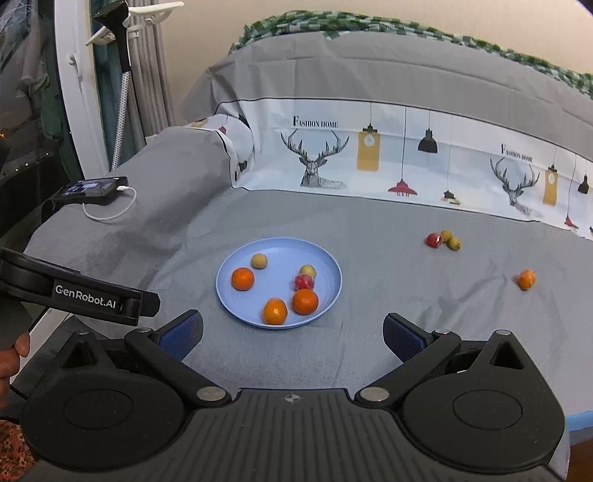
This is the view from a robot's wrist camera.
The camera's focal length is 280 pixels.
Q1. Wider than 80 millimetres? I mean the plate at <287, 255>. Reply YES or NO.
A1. YES

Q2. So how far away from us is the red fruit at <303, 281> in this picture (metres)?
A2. 0.422 metres

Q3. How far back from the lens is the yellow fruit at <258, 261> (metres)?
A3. 0.469 metres

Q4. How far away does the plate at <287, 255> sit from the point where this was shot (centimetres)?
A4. 49.6 centimetres

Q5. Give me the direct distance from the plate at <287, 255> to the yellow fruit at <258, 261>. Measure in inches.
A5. 2.2 inches

